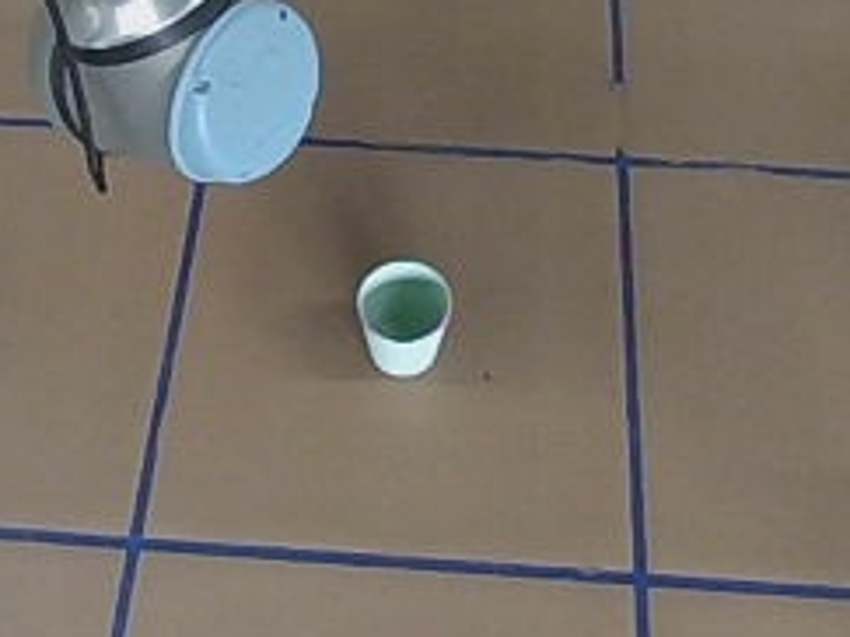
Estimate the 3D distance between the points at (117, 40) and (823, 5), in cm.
86.5
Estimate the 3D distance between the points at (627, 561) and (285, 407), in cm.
30.4
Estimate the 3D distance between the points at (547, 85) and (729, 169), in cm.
19.5
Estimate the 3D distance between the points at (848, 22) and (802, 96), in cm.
11.9
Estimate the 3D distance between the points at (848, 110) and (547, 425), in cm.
46.4
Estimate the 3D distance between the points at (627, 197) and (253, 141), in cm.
52.2
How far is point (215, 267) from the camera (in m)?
1.164
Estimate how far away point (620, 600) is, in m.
0.998
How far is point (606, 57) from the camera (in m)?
1.310
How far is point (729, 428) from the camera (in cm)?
108.0
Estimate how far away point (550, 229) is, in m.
1.190
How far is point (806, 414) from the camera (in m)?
1.086
